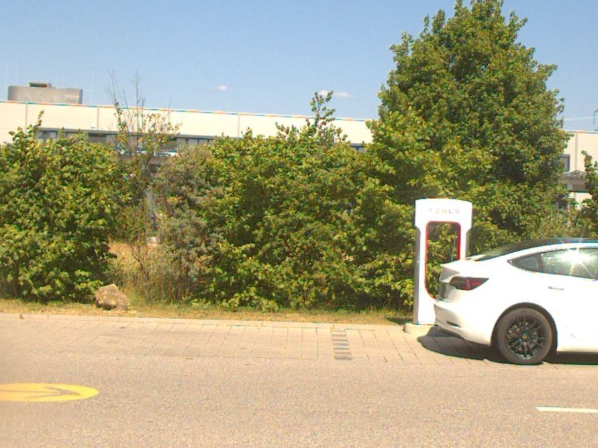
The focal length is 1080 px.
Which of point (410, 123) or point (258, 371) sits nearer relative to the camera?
point (258, 371)

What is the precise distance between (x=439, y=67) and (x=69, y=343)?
31.6 feet

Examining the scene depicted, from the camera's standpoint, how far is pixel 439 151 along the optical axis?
64.9ft

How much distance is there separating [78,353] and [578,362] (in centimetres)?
581

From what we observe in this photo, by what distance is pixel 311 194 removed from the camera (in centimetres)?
1722

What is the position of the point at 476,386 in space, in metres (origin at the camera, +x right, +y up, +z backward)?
(1.68, -1.46, -10.24)

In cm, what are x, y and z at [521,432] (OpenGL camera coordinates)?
(158, -142, -771)

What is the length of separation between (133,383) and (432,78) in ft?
39.1

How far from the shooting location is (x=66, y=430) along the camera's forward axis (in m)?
7.36

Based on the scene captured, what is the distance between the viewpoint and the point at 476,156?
687 inches

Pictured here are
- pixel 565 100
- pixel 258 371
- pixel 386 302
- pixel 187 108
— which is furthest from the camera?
pixel 187 108

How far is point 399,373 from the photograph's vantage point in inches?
438

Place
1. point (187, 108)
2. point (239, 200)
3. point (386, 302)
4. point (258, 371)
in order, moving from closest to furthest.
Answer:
point (258, 371), point (239, 200), point (386, 302), point (187, 108)

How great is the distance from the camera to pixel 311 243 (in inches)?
682

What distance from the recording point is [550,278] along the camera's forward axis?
42.1ft

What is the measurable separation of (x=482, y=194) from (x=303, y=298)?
10.7 feet

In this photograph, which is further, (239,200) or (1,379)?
(239,200)

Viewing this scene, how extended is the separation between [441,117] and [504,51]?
1745mm

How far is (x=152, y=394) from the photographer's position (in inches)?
358

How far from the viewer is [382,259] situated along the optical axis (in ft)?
57.3

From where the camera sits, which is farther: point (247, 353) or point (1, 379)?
point (247, 353)

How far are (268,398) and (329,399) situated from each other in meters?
0.51

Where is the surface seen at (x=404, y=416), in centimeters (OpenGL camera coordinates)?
(81, -141, -834)
